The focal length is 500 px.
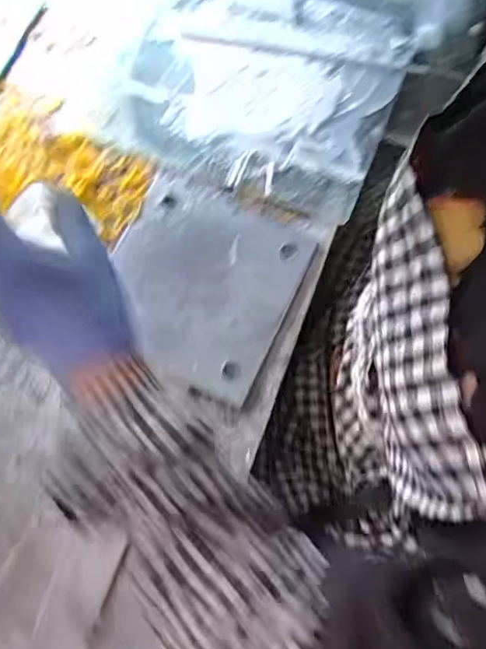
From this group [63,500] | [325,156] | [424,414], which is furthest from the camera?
[325,156]

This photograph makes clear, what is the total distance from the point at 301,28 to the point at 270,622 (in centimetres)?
62.6

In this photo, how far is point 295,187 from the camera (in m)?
0.544

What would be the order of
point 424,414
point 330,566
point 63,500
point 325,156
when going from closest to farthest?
point 424,414 → point 330,566 → point 63,500 → point 325,156

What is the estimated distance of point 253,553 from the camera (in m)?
0.268

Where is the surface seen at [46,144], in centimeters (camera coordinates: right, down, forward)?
(-21.8, -19.9, 55.5)

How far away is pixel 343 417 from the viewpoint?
0.485 m

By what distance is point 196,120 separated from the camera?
1.881 ft

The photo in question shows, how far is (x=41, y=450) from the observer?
18.32 inches

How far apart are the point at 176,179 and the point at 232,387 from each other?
239 mm

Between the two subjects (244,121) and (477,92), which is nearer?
(477,92)

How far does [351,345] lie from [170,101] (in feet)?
1.120

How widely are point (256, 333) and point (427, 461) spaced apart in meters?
0.260

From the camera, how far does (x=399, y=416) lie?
0.905 feet

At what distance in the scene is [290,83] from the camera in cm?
58.3

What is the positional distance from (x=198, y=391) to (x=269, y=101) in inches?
13.44

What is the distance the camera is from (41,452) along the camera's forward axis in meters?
0.466

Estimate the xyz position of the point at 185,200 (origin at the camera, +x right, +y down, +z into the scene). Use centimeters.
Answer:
(-6.2, -13.4, 54.4)

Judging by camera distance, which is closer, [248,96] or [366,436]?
[366,436]

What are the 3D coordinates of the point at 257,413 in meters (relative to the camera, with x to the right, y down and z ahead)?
(0.014, 0.086, 0.481)

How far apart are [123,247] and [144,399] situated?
0.277m

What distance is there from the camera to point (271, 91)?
582 mm
